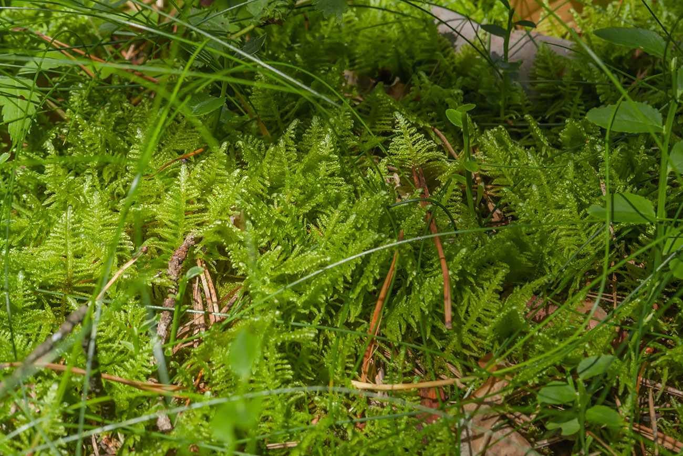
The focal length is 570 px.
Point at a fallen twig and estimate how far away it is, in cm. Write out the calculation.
Position in the image: (440, 250)
Edge pixels: (414, 166), (452, 326)
Span in the image = sqrt((452 - 414)**2 + (326 - 166)**2) = 164 px
True span ~ 4.3 cm
Distance from the camera = focal length * true span / span in the image = 570 * 4.3 / 164 = 14.9 cm
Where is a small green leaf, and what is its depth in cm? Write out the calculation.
Position in the image: (628, 118)
Edge pixels: (586, 115), (661, 120)
Span in the image = sqrt((661 - 586)**2 + (120 - 115)**2) = 75 px
True span ~ 1.9 cm
Distance from the camera = focal length * true span / span in the image = 570 * 1.9 / 75 = 14.4 cm
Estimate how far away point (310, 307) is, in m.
0.148
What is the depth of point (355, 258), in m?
0.153
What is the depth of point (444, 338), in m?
0.152
